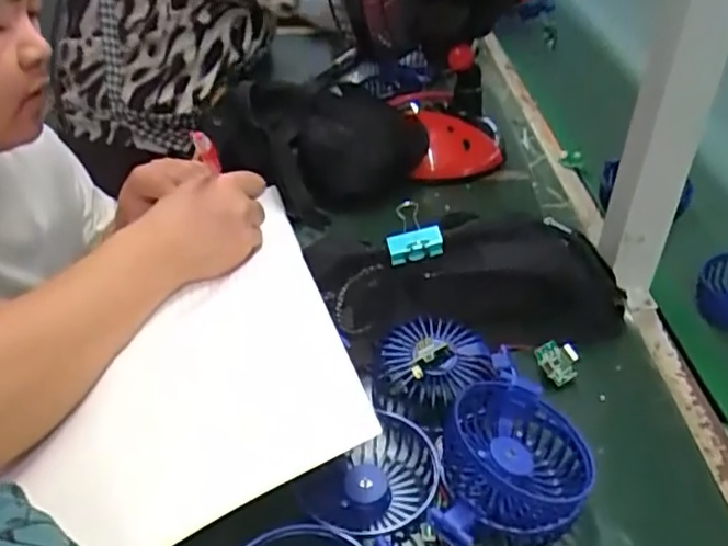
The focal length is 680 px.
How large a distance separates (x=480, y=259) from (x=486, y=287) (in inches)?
0.93

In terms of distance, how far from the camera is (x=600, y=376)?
50.1cm

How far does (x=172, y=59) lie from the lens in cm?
97.3

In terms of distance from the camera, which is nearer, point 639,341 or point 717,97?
point 717,97

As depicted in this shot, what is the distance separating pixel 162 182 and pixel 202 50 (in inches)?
14.50

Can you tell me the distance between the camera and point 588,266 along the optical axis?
1.748 ft

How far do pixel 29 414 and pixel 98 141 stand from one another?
628mm

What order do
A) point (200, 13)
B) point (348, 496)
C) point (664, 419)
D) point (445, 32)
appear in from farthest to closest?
point (200, 13)
point (445, 32)
point (664, 419)
point (348, 496)

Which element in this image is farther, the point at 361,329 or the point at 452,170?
the point at 452,170

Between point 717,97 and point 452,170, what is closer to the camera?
point 717,97

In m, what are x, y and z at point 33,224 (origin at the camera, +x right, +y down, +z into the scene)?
(-0.369, -0.055, 0.758)

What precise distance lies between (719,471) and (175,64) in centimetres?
84.7

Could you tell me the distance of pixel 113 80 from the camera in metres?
0.958

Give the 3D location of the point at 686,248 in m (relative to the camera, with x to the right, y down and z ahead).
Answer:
(0.270, -0.021, 0.568)

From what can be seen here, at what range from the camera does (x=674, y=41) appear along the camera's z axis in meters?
0.449

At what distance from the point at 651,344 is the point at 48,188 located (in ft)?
2.162

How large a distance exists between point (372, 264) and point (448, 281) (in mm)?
61

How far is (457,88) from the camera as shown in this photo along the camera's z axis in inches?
29.01

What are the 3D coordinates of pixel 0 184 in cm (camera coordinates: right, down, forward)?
(-38.9, -9.4, 72.5)

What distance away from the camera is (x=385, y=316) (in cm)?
53.8

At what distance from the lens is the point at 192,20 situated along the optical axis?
3.039 feet

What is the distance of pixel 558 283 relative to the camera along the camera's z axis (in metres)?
0.535

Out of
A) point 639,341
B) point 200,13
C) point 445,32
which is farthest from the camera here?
point 200,13
